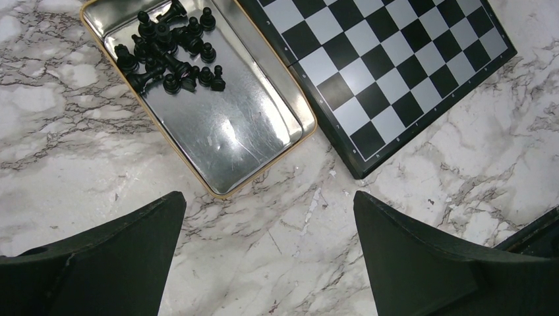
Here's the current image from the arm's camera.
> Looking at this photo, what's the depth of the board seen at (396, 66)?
323 mm
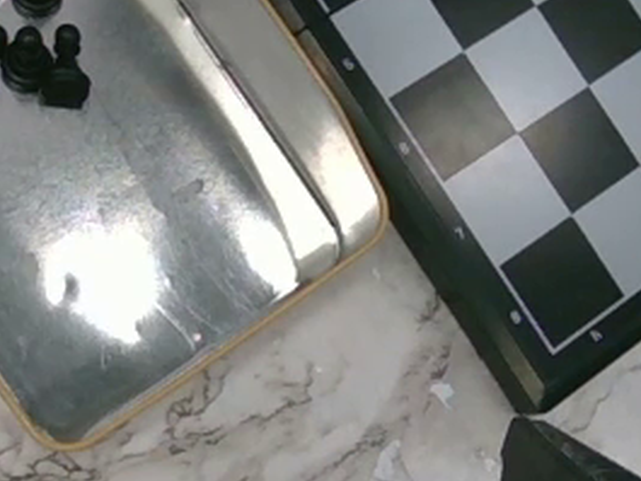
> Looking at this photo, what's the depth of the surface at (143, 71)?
331 mm
